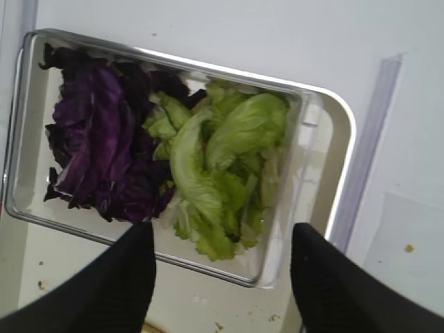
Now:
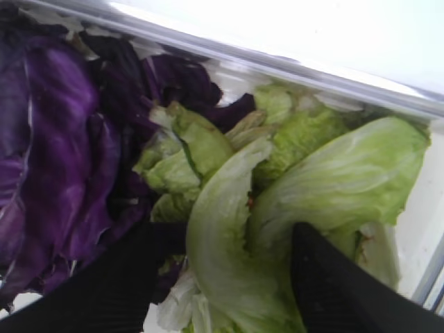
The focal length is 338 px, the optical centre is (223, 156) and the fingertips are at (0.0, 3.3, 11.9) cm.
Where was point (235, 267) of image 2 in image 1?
[197, 177]
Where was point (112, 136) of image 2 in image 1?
[131, 113]
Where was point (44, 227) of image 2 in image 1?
[97, 160]
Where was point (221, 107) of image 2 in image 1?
[188, 96]
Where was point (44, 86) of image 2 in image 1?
[98, 86]
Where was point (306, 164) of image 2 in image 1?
[227, 119]
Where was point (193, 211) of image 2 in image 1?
[173, 147]
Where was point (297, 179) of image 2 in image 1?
[223, 127]
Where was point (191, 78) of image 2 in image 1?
[171, 82]
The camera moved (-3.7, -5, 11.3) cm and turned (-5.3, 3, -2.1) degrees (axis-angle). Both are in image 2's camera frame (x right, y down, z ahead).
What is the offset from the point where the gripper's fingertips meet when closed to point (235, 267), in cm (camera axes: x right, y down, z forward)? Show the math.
Match in image 1: (197, 177)
Lens distortion: small
Corrected for the turn = (197, 177) rotated by (5.3, -3, 2.1) degrees = (179, 144)
Parallax in y = 144 − 267 = -123 px
Pixels from centre = 144 − 156 = -12 px
Depth = (focal length × move down − pixels from centre × move ahead) ÷ parallax = (338 × (-5) − (-12) × 11.3) ÷ (-123) = (-1690 − (-135.6)) ÷ (-123) = -1554.4 ÷ (-123) = 12.6 cm
Right of the camera = (x − centre x) × depth ÷ focal length = (235 − 223) × 12.6 ÷ 338 = 0.4 cm
Down from the camera = (y − centre y) × depth ÷ focal length = (267 − 156) × 12.6 ÷ 338 = 4.1 cm
From the fingertips = (right, down, depth) − fingertips = (0.4, 4.1, 12.6) − (0.0, 3.3, 11.9) = (0.4, 0.8, 0.7) cm
Between the fingers? maybe
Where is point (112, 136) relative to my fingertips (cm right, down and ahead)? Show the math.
Match in image 1: (131, 113)
Lens distortion: small
Corrected for the turn = (131, 113) rotated by (5.3, -3, 2.1) degrees = (112, 76)
Parallax in y = 76 − 136 = -60 px
Pixels from centre = 76 − 156 = -80 px
Depth = (focal length × move down − pixels from centre × move ahead) ÷ parallax = (338 × (-5) − (-80) × 11.3) ÷ (-60) = (-1690 − (-904)) ÷ (-60) = -786 ÷ (-60) = 13.1 cm
Right of the camera = (x − centre x) × depth ÷ focal length = (112 − 223) × 13.1 ÷ 338 = -4.3 cm
Down from the camera = (y − centre y) × depth ÷ focal length = (136 − 156) × 13.1 ÷ 338 = -0.8 cm
From the fingertips = (right, down, depth) − fingertips = (-4.3, -0.8, 13.1) − (0.0, 3.3, 11.9) = (-4.3, -4.1, 1.2) cm
Between the fingers? no
